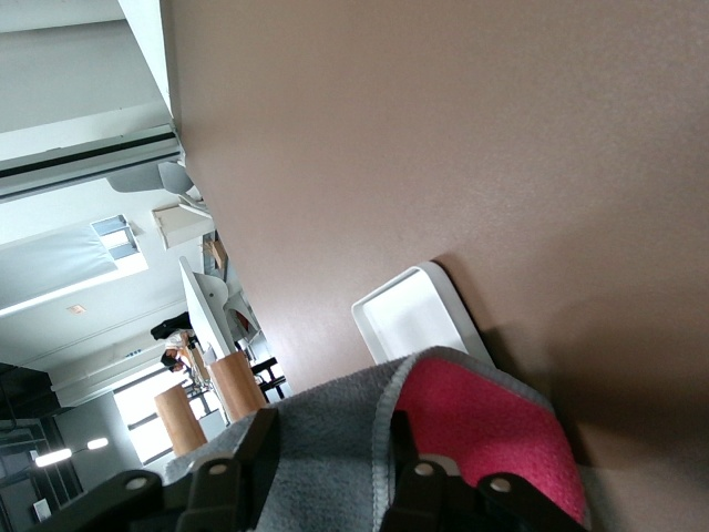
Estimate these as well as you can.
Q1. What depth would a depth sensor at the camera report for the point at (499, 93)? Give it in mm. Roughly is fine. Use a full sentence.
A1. The depth of the point at (499, 93) is 130 mm.

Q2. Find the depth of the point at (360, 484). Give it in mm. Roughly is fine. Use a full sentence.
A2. The camera is separated from the point at (360, 484) by 136 mm.

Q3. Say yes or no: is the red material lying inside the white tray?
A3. No, it isn't.

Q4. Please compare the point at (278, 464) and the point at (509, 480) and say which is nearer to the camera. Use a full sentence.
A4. The point at (278, 464) and the point at (509, 480) differ in depth, and the closer of them is the point at (509, 480).

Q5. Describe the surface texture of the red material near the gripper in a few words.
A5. Soft and fuzzy

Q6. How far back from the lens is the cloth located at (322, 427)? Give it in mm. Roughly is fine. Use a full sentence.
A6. From where the picture was taken, the cloth located at (322, 427) is about 142 mm away.

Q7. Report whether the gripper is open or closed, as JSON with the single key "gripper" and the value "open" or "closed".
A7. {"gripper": "open"}

